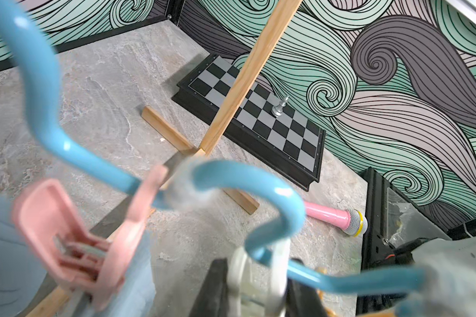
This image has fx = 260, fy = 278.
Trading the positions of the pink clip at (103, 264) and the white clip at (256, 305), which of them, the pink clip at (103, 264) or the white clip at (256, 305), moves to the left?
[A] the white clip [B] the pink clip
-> [A] the white clip
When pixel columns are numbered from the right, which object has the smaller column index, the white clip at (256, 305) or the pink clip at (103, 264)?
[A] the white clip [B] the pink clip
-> [A] the white clip
